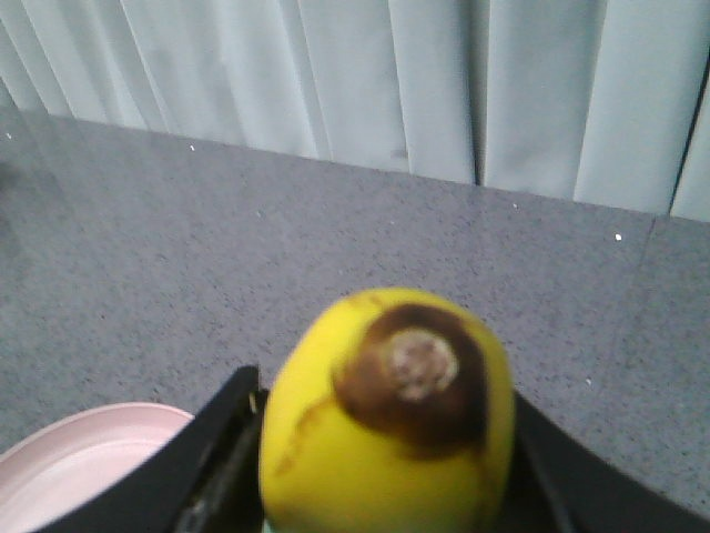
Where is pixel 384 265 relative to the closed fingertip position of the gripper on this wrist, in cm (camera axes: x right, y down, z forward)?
(3.0, -2.0, 42.6)

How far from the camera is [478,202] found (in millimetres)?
607

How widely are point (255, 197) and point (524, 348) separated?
1.260ft

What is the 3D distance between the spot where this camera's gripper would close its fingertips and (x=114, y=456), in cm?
35.2

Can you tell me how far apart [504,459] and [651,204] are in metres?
0.551

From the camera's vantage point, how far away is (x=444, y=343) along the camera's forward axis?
7.7 centimetres

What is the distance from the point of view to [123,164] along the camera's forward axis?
0.810 m

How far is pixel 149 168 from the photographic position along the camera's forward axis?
2.595 ft

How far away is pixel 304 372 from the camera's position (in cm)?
8.2

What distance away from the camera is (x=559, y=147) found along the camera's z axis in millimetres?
567

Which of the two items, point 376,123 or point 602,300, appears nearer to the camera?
point 602,300

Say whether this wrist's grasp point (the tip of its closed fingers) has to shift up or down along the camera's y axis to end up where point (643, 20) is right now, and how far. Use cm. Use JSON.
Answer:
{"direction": "up", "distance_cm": 22.3}

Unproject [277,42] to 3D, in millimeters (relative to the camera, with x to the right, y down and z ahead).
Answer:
(-89, -253, 660)

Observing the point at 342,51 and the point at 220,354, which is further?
the point at 342,51

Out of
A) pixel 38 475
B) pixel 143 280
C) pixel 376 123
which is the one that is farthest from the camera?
pixel 376 123

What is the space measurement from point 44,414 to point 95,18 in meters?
0.604

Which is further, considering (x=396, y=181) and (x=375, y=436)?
(x=396, y=181)

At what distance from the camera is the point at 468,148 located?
613 millimetres

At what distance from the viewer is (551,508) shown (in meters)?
0.064

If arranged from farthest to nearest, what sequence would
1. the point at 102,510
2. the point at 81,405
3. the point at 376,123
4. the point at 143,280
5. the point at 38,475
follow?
the point at 376,123, the point at 143,280, the point at 81,405, the point at 38,475, the point at 102,510

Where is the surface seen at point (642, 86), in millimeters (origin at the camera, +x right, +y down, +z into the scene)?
(255, -147, 483)

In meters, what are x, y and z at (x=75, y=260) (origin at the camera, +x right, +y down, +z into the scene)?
(-0.313, 0.007, 0.625)

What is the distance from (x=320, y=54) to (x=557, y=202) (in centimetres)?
31.1

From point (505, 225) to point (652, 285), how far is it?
14.7 centimetres

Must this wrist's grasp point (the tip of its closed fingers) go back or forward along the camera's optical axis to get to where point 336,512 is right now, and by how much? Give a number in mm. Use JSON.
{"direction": "back", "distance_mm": 43}

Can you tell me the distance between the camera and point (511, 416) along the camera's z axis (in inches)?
3.22

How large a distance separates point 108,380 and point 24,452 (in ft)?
0.293
